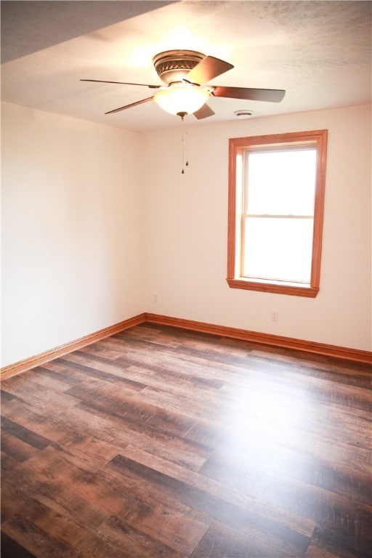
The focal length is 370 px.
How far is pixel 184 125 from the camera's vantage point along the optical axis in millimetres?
4367

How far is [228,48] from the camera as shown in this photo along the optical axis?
82.2 inches

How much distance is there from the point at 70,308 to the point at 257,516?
2896 mm

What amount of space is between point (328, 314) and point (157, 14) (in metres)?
3.24

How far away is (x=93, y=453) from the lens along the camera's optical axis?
244cm

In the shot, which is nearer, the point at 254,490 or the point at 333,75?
the point at 254,490

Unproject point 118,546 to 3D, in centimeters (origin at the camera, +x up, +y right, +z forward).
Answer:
(-129, -33, 178)

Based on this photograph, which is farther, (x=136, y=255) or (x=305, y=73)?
(x=136, y=255)

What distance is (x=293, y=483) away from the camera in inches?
86.4

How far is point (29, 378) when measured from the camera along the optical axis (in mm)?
3479

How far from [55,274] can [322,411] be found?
2.89m

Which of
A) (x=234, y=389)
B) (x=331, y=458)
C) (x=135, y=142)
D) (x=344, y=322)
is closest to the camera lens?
(x=331, y=458)

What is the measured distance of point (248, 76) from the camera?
8.54ft

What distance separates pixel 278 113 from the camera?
3.80 metres

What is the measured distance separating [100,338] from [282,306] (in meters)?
2.21

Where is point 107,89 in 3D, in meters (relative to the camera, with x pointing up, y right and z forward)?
(1.47, -0.61, 2.85)

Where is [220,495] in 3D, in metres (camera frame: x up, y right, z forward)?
(-1.23, 0.20, 2.09)

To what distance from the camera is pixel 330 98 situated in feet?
10.5

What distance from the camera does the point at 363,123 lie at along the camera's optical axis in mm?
3500

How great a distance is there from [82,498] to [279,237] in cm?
321

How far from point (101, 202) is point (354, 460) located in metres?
3.58

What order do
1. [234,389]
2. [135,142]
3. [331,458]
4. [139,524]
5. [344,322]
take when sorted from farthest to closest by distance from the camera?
[135,142] > [344,322] > [234,389] > [331,458] > [139,524]

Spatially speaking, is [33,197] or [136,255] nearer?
[33,197]
